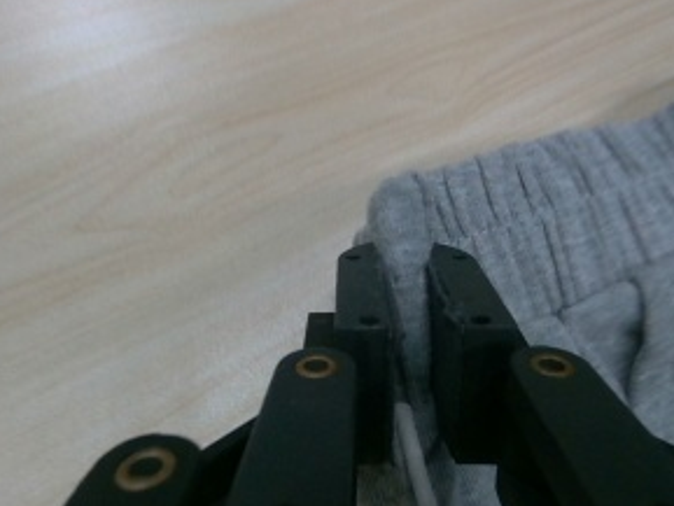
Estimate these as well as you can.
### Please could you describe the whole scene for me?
A black two-fingered gripper is holding the edge of a grey garment with a gathered elastic waistband. The garment lies on a pale surface with a wood-grain pattern, and a light-coloured cord is visible near the gripper's fingers.

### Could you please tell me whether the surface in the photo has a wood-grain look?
Yes, it does.

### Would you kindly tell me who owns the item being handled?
I can't tell from the photo who owns it.

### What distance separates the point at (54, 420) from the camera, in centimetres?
About 12.5 cm

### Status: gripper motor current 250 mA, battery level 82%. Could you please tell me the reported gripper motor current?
250 mA

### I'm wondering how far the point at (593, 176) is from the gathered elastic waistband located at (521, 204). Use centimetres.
About 3.2 cm

